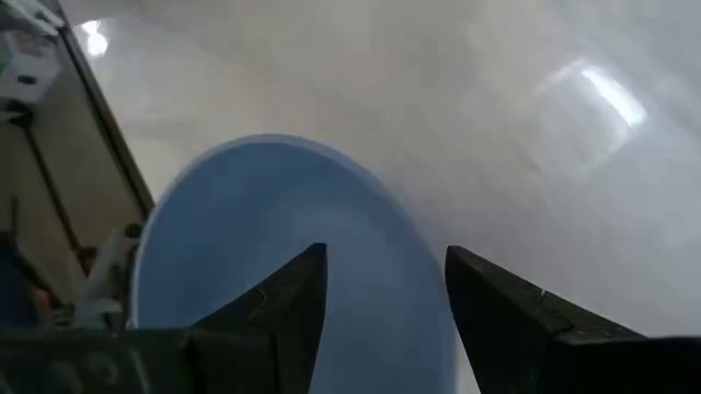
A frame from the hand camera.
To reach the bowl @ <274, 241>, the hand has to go left.
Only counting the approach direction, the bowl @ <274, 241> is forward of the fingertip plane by 3 inches.
